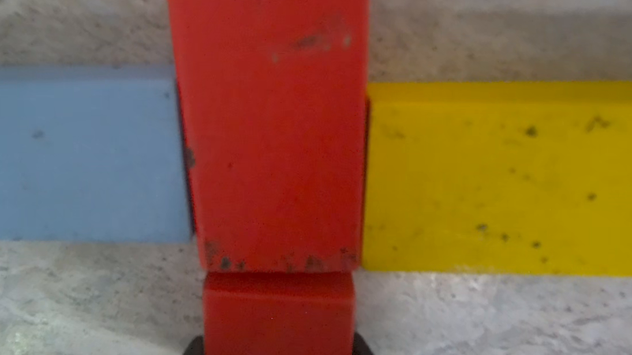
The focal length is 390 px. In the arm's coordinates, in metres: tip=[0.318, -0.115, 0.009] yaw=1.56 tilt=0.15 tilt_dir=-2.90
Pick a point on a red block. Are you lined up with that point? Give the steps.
Red block: pixel (280, 352)
Spot straight below the gripper: (278, 346)
Error right in the image ≈ 0.002 m
Error up in the image ≈ 0.015 m
Image right, in the arm's axes = (cos(yaw), sin(yaw)) = (cos(1.56), sin(1.56)) = (0.011, 1.000)
Image up, in the arm's axes = (-sin(yaw), cos(yaw)) = (-1.000, 0.011)
Move = error right × image right + error up × image up = 0.002 × (0.011, 1.000) + 0.015 × (-1.000, 0.011) = (-0.015, 0.002) m
Target = tip + move = (0.318, -0.115) + (-0.015, 0.002) = (0.303, -0.113) m
Distance to move = √((-0.015)² + 0.002²) = 0.015 m
Lined up (within 0.02 m)? 0.015 < 0.02, so yes
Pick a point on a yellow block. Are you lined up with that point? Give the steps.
Yellow block: pixel (567, 178)
Spot straight below the gripper: (278, 346)
Error right in the image ≈ 0.048 m
Error up in the image ≈ 0.051 m
Image right, in the arm's axes = (cos(yaw), sin(yaw)) = (cos(1.56), sin(1.56)) = (0.011, 1.000)
Image up, in the arm's axes = (-sin(yaw), cos(yaw)) = (-1.000, 0.011)
Move = error right × image right + error up × image up = 0.048 × (0.011, 1.000) + 0.051 × (-1.000, 0.011) = (-0.050, 0.049) m
Target = tip + move = (0.318, -0.115) + (-0.050, 0.049) = (0.268, -0.066) m
Distance to move = √((-0.050)² + 0.049²) = 0.070 m
Lined up (within 0.02 m)? 0.070 ≥ 0.02, so no
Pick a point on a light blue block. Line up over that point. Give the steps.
Light blue block: pixel (10, 155)
Spot straight below the gripper: (278, 346)
Error right in the image ≈ -0.046 m
Error up in the image ≈ 0.053 m
Image right, in the arm's axes = (cos(yaw), sin(yaw)) = (cos(1.56), sin(1.56)) = (0.011, 1.000)
Image up, in the arm's axes = (-sin(yaw), cos(yaw)) = (-1.000, 0.011)
Move = error right × image right + error up × image up = -0.046 × (0.011, 1.000) + 0.053 × (-1.000, 0.011) = (-0.054, -0.045) m
Target = tip + move = (0.318, -0.115) + (-0.054, -0.045) = (0.264, -0.160) m
Distance to move = √((-0.054)² + (-0.045)²) = 0.070 m
Already lined up (within 0.02 m)? 0.070 ≥ 0.02, so no
